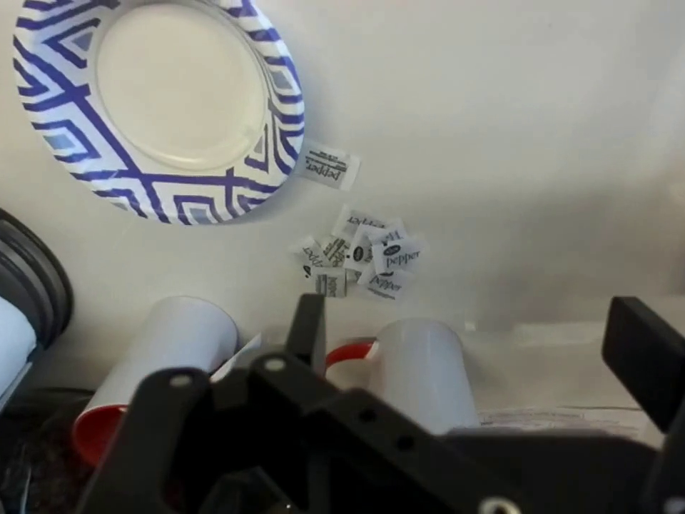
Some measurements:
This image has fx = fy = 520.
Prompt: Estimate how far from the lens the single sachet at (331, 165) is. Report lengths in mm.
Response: 337 millimeters

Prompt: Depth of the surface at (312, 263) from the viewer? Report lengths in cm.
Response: 39 centimeters

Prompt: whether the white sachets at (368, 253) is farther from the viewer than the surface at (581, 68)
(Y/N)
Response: Y

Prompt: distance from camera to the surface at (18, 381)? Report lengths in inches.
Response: 14 inches

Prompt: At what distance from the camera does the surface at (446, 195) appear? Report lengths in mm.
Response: 344 millimeters

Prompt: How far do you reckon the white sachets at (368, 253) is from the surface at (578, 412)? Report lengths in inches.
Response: 10 inches

